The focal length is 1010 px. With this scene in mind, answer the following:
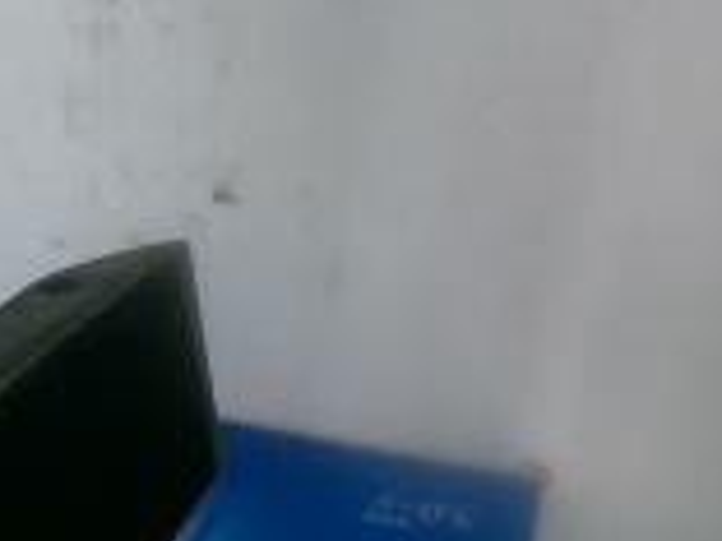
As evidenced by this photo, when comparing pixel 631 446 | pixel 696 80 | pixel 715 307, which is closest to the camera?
pixel 696 80

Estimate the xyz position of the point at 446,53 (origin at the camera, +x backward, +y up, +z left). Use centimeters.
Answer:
(-29.2, 6.3, -2.5)

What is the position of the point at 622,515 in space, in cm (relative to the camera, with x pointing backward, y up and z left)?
(-33.5, -8.4, -8.9)

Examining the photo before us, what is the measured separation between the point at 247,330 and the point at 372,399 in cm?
4.6

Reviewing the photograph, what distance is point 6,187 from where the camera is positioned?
34.3 cm

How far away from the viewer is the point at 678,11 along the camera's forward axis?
27.1cm

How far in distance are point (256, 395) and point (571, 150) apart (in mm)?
134

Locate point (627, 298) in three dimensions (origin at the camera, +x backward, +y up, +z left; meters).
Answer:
(-0.306, -0.009, -0.083)

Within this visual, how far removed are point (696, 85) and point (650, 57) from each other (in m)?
0.016

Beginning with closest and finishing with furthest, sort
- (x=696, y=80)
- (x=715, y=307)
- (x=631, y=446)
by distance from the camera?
(x=696, y=80) < (x=715, y=307) < (x=631, y=446)

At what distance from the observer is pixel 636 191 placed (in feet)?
0.962

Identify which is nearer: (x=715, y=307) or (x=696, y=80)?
(x=696, y=80)

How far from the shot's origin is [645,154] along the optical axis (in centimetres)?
28.8

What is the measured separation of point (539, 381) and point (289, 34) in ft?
0.433

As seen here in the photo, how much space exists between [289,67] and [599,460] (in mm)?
160

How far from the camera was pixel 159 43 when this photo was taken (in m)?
0.313

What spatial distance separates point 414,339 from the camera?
329mm

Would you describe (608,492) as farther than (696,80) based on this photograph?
Yes

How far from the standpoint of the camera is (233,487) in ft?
1.064

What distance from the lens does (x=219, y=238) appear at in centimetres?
33.2

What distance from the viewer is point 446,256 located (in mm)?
316

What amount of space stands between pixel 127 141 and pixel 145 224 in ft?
0.087
